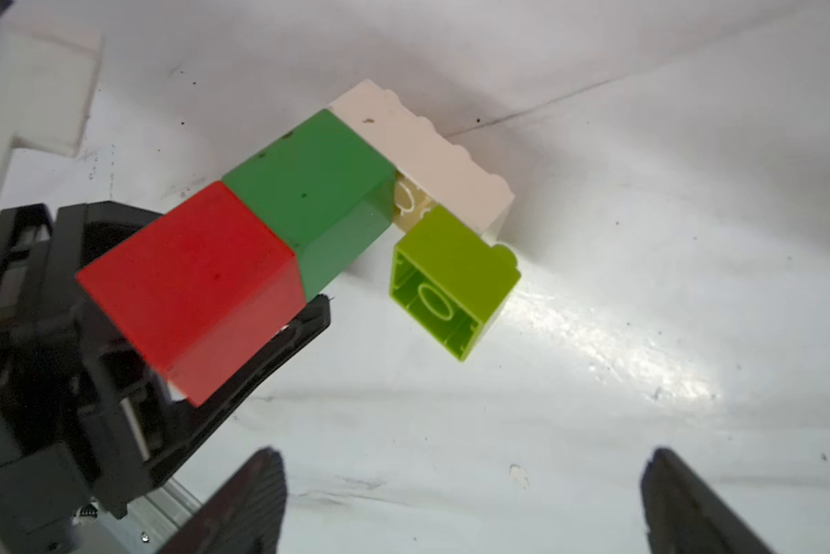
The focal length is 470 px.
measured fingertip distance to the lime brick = 2in.
